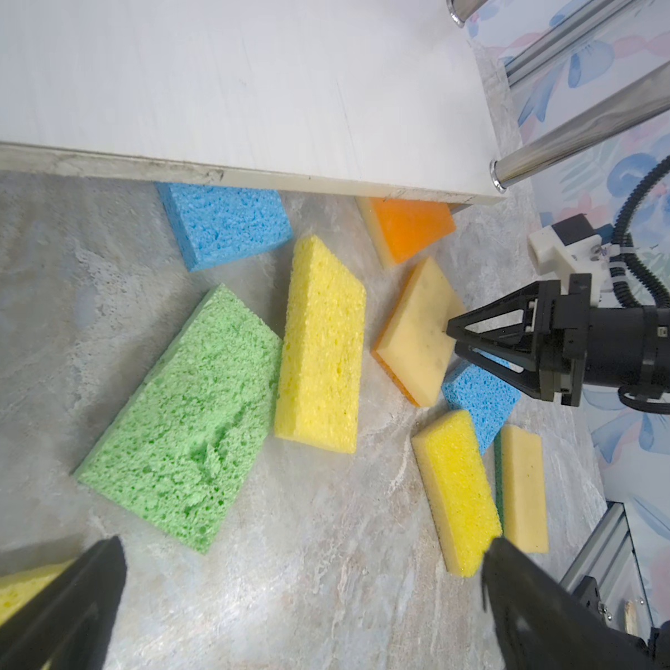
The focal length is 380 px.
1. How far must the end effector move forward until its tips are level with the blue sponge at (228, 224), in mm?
174 millimetres
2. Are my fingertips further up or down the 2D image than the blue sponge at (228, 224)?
down
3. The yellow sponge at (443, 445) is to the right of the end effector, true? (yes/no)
yes
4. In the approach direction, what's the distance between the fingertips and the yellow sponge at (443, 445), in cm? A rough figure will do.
19 centimetres
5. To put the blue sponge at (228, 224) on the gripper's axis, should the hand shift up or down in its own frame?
up
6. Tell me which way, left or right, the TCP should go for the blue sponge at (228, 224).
left
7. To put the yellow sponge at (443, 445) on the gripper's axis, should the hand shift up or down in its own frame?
down
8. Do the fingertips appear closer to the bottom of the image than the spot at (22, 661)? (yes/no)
no
